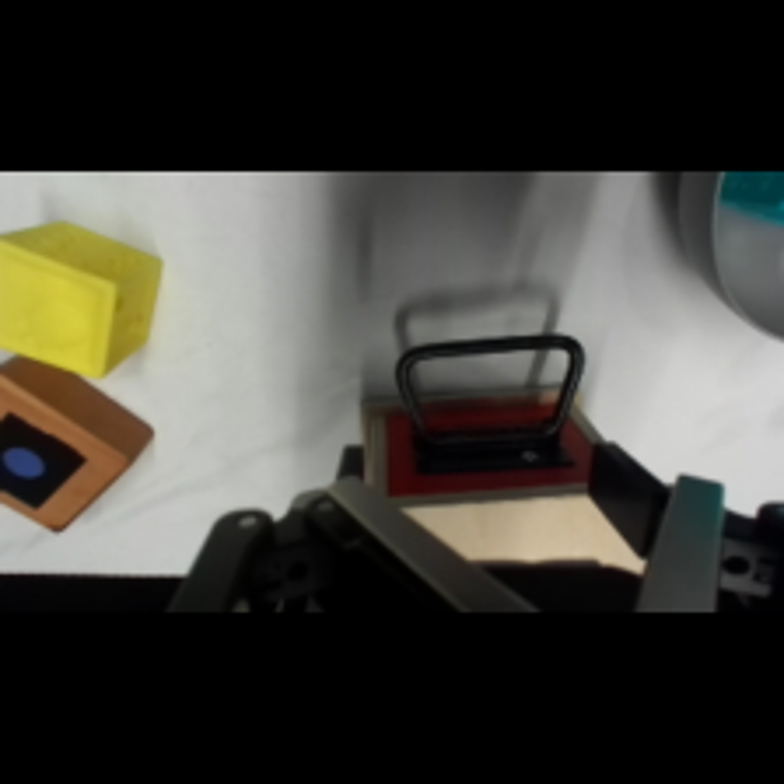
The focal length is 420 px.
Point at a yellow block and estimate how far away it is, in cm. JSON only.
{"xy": [71, 299], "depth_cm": 20.8}
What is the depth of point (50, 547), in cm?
34.9
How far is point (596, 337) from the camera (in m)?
0.285
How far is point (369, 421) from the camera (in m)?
0.291
